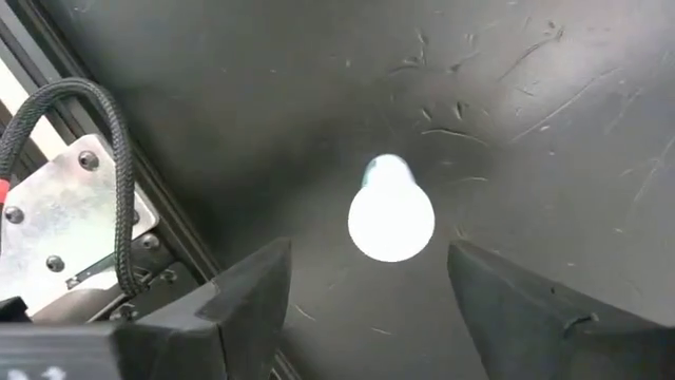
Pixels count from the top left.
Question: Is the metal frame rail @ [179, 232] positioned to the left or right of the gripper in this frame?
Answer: left

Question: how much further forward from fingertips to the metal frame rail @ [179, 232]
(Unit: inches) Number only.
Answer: 3.5

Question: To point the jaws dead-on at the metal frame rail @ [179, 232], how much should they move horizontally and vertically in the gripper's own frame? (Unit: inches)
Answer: left by 4.2; down by 1.5

